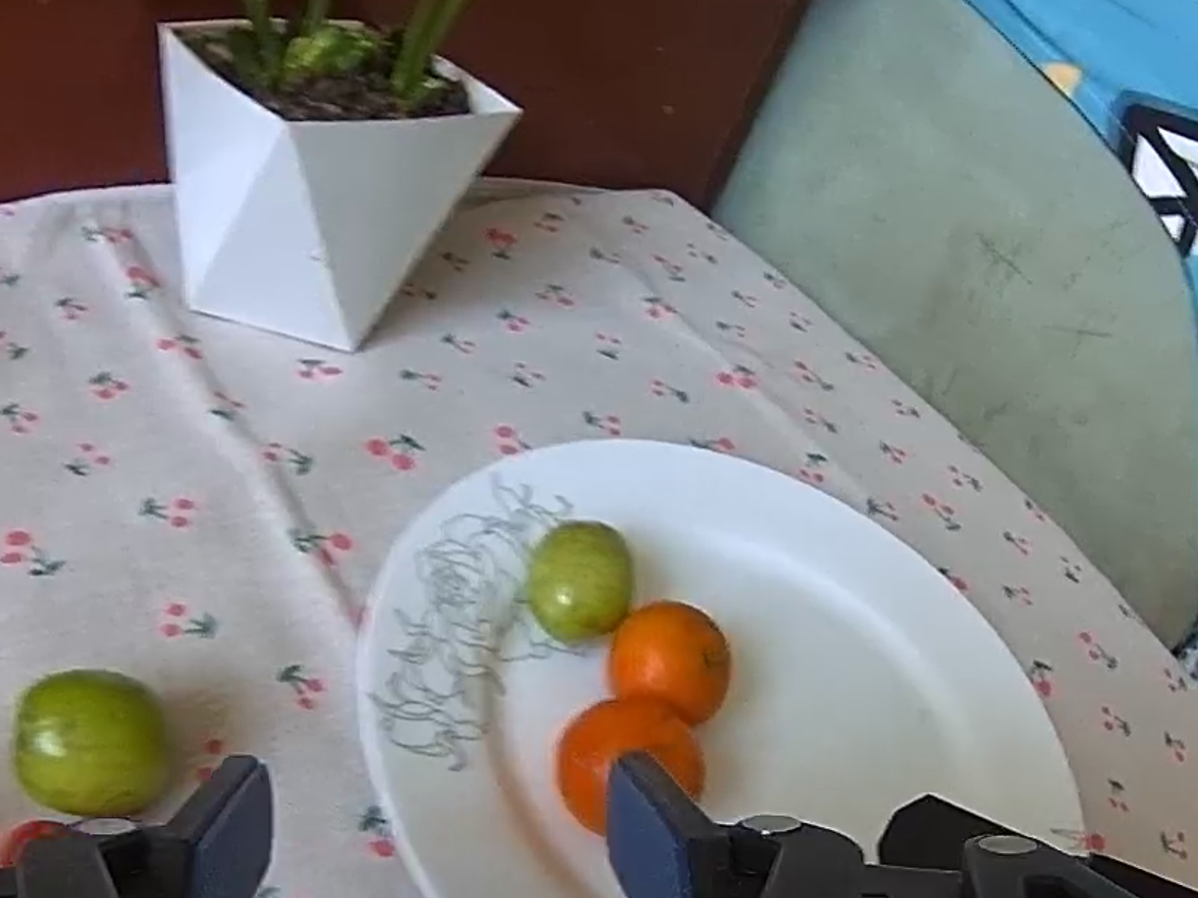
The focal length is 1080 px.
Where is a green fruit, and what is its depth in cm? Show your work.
Location: (578, 579)
Edge pixels: (580, 519), (580, 644)
Span in pixels = 644 - 519 = 125 px
Real span ≈ 3.1 cm
Distance from the camera = focal length * real span / span in pixels = 1080 * 3.1 / 125 = 26.8 cm
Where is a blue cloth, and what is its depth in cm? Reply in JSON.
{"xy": [1091, 97], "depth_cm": 36.9}
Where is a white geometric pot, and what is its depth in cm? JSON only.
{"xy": [321, 187], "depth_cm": 29.3}
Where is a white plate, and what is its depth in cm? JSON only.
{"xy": [876, 618], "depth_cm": 30.9}
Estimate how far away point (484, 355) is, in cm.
36.9
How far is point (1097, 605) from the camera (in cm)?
35.8
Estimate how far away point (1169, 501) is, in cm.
37.9
